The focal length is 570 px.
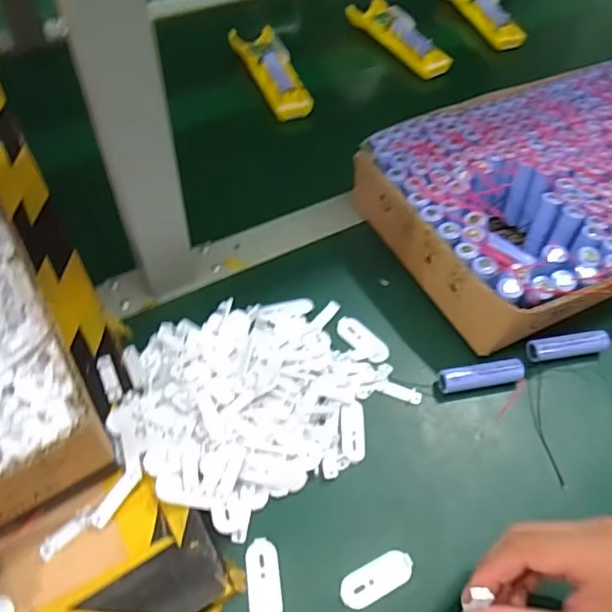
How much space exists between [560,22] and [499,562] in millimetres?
1039

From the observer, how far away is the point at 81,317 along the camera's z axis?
45.3 centimetres

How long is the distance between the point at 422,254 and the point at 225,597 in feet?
0.977

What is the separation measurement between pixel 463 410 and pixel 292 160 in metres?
0.565

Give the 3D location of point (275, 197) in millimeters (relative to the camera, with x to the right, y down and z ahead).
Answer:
(-46, -164, 854)

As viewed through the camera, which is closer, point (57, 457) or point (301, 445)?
point (57, 457)

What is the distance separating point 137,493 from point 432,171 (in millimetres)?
347

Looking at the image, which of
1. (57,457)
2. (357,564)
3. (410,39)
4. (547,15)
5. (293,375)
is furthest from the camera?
(547,15)

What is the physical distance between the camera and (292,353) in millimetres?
437

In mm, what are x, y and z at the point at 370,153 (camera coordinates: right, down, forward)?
(57, -136, 504)

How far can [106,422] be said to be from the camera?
1.281 feet

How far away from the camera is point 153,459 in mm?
379

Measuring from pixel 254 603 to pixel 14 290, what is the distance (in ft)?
0.876

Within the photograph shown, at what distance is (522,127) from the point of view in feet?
1.793

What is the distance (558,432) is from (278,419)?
0.221 metres

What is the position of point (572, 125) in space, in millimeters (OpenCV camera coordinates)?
(260, -176, 552)

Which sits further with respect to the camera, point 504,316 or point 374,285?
point 374,285

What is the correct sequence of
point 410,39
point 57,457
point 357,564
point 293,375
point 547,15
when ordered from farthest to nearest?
point 547,15
point 410,39
point 293,375
point 357,564
point 57,457

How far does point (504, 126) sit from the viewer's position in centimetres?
54.7

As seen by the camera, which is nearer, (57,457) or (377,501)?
(57,457)

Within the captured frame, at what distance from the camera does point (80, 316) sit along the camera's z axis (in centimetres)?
45.3

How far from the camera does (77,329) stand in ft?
1.461

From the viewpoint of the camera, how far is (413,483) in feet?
1.337
